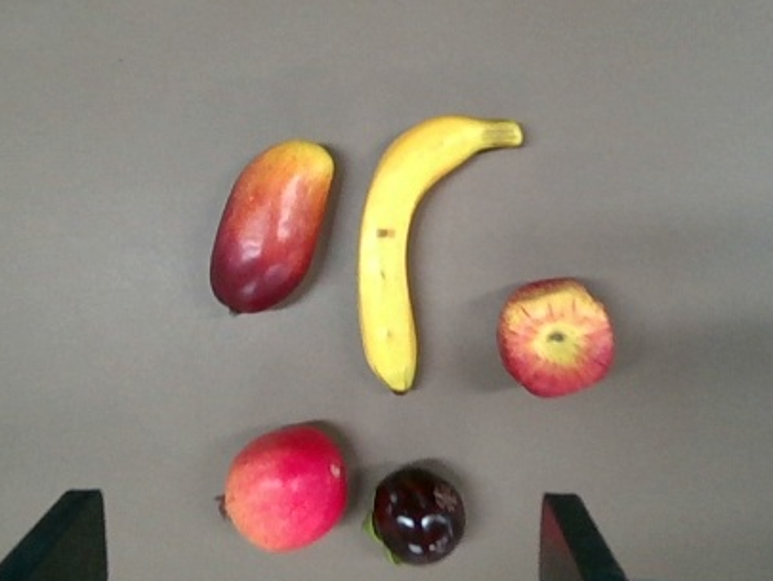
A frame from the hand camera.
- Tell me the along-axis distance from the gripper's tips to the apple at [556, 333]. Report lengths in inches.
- around 10.6 in
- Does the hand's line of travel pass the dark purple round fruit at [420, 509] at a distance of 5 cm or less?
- no
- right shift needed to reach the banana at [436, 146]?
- yes
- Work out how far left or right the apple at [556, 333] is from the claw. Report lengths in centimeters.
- 12.0 cm to the right
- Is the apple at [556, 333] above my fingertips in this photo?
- yes
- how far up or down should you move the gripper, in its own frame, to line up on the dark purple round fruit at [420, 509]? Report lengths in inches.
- 4.9 in down
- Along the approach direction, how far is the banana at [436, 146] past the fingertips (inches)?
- around 12.8 in
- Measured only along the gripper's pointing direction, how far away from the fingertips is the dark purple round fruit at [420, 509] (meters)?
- around 0.285 m
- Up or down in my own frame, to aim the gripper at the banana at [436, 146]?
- up
